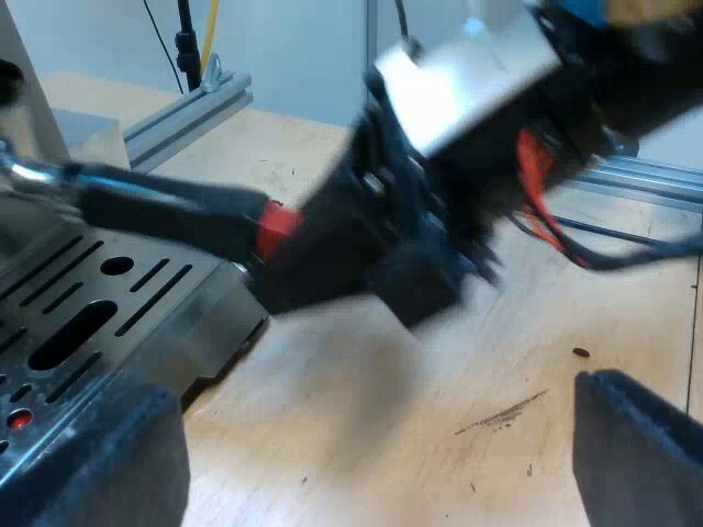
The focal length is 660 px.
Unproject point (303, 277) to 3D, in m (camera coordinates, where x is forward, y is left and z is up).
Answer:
(0.249, 0.021, 0.001)

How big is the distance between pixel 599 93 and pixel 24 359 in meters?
0.286

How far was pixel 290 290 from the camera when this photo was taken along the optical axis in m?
0.254

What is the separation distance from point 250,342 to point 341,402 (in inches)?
3.06

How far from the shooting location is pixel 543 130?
0.239 m

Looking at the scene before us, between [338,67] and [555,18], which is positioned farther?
[338,67]

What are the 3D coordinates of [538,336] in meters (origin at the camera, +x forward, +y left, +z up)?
(0.430, -0.115, -0.036)

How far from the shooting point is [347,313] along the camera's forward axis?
0.447 meters

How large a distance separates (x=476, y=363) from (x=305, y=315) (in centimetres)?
11.7

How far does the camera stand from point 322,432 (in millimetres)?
367

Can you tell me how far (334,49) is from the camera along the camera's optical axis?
51.58 inches

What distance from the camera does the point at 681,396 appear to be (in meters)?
0.389

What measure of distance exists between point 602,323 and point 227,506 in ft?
0.867

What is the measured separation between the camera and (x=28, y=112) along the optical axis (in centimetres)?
38.6

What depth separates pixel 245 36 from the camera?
1.333 metres

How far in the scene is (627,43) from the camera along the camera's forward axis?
8.88 inches

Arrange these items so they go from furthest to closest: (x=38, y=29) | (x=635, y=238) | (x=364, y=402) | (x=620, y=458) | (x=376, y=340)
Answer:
(x=38, y=29)
(x=635, y=238)
(x=376, y=340)
(x=364, y=402)
(x=620, y=458)

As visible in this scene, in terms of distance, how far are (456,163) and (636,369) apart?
0.235 m

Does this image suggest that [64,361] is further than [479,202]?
Yes

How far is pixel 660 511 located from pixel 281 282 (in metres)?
0.180

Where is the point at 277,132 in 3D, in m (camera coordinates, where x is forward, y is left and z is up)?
(0.672, 0.084, 0.149)

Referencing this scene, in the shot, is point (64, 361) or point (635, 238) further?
point (635, 238)

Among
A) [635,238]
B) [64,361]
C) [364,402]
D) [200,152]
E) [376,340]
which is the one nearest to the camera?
[64,361]
